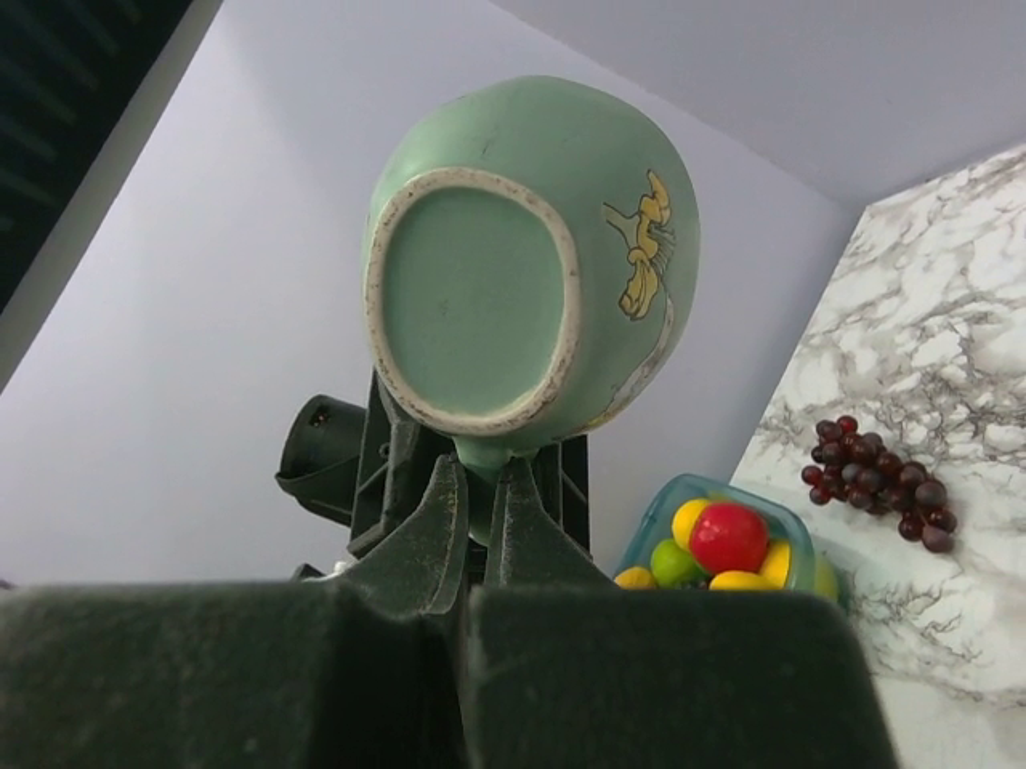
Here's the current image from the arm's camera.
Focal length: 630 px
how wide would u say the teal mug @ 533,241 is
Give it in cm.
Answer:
About 7.2 cm.
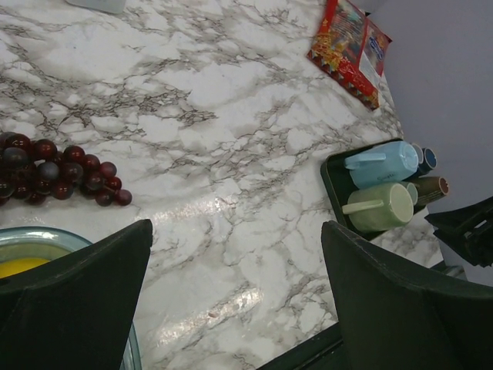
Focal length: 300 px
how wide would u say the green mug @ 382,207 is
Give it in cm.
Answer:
About 8.3 cm.
